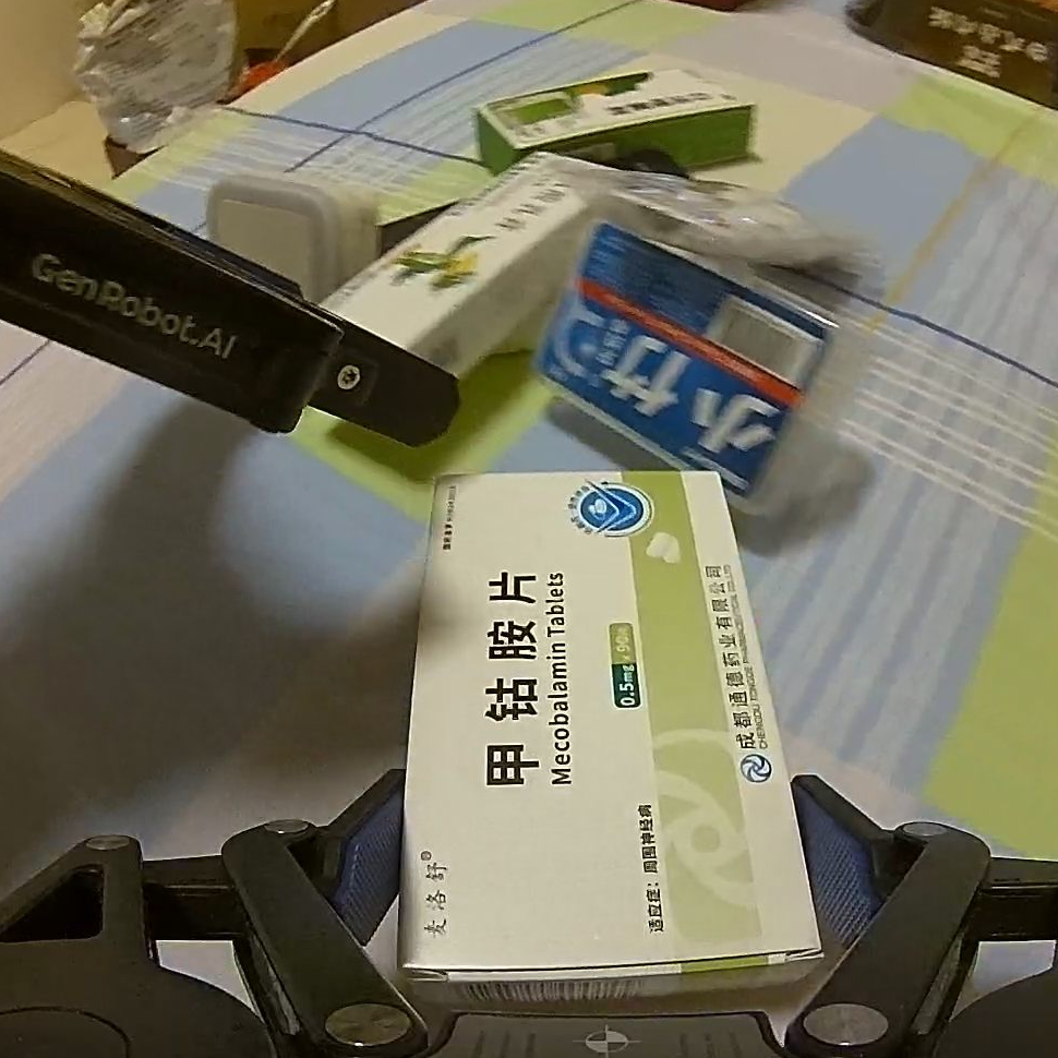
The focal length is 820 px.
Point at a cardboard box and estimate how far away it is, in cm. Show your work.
Position in the image: (598, 821)
Opposite edges: (409, 739), (777, 732)
Size in the image = √((777 − 409)² + (739 − 732)²) = 368 px
Actual size ≈ 6.0 cm
Depth = focal length × actual size / size in the image = 820 × 6.0 / 368 = 13.4 cm
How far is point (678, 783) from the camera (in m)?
0.126
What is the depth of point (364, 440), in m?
0.237
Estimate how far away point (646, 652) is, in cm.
13.9
